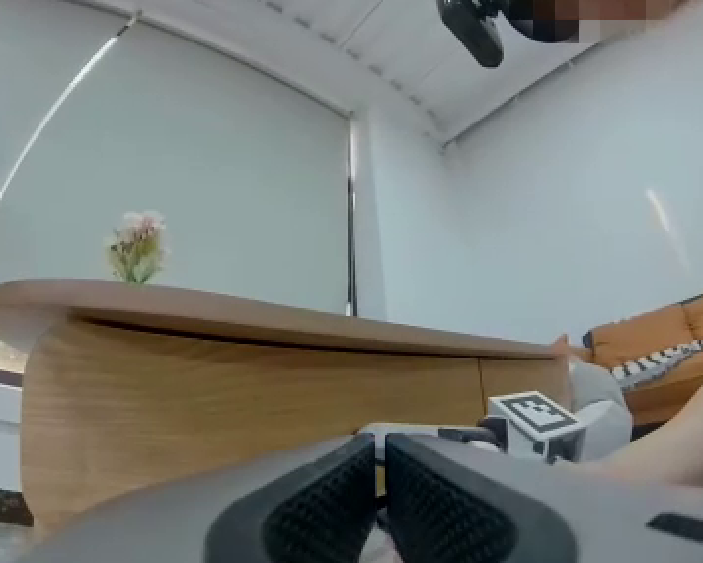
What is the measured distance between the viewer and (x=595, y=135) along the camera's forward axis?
63.58 inches

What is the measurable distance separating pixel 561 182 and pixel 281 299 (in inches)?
80.24

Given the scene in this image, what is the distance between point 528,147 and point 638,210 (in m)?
1.010

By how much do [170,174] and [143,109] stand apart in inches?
16.77

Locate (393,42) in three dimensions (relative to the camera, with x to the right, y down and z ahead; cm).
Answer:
(29.8, -187.1, 196.1)

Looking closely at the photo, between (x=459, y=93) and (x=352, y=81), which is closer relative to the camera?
(x=352, y=81)

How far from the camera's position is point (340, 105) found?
2179 mm

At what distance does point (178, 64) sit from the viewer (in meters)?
1.444

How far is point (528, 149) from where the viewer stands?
2046 mm

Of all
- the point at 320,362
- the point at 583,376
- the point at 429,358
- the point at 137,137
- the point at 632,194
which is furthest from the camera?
the point at 632,194

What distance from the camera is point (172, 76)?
1.399 meters

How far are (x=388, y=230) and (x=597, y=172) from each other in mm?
1517

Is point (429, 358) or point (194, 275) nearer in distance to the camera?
point (429, 358)

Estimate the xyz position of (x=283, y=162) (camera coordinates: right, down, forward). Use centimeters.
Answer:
(-41.0, -70.6, 170.7)

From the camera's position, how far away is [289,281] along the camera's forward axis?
148.1 centimetres

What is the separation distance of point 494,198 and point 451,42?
1.325m

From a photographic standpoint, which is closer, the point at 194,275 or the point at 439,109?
the point at 194,275

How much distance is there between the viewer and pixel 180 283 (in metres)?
1.150

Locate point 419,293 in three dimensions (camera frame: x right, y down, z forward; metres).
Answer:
(0.397, 0.069, 1.707)

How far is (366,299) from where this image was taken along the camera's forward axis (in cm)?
162.9

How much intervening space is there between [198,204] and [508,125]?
2.469m

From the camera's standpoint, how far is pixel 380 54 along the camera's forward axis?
2.060 m

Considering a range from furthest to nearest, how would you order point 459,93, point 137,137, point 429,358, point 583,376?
point 459,93 → point 137,137 → point 583,376 → point 429,358
